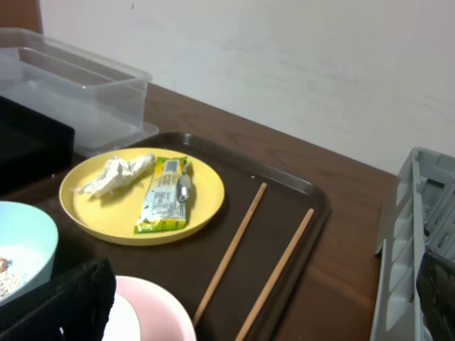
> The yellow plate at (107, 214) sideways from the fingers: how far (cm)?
About 17.1 cm left, I think.
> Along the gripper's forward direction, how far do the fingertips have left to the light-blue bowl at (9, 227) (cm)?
15.1 cm along the approach axis.
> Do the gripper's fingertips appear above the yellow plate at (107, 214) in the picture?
No.
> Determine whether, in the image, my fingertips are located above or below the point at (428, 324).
The fingertips appear above the point at (428, 324) in the image.
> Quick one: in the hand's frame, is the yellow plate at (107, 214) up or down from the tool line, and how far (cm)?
Go 11.6 cm down.
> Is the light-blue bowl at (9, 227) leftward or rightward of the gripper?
Looks like left.
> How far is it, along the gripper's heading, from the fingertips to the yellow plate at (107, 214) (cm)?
It's 21.6 cm.
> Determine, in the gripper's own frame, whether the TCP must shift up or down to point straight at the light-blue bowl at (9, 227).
You'd move down.
